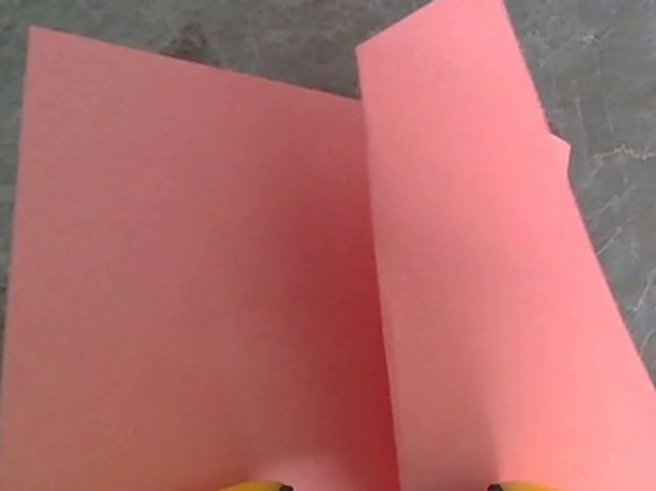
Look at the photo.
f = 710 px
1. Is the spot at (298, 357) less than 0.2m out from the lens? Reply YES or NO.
YES
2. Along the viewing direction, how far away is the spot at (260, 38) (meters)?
approximately 0.087m
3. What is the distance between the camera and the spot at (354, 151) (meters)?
approximately 0.097m
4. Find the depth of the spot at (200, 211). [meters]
approximately 0.084m
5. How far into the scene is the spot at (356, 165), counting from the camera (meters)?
approximately 0.098m
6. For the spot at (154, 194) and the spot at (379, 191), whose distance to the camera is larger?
the spot at (379, 191)
